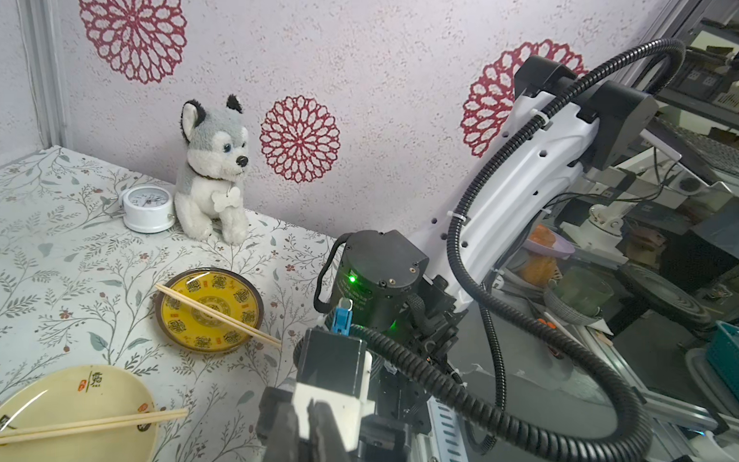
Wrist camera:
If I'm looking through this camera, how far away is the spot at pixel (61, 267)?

I'd say 39.4 cm.

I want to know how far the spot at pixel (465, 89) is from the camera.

63.6 cm from the camera.

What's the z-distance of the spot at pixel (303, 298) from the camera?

That's 55.0 cm.

